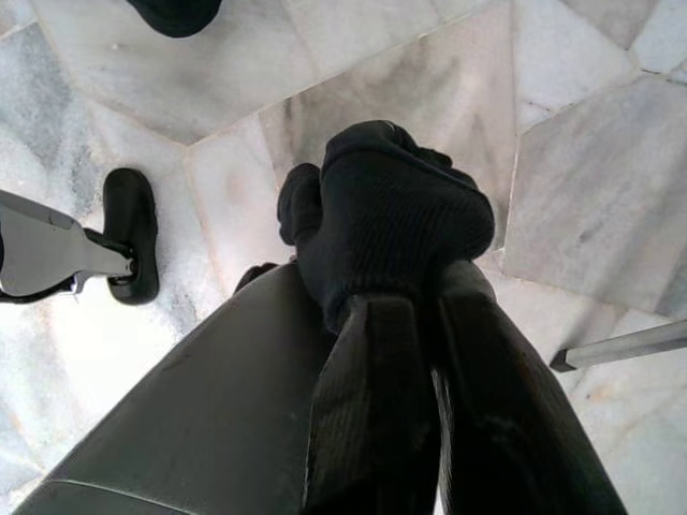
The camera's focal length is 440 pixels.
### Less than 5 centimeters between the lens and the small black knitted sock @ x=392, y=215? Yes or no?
No

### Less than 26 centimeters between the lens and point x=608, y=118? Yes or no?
No

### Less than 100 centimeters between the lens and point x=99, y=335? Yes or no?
Yes

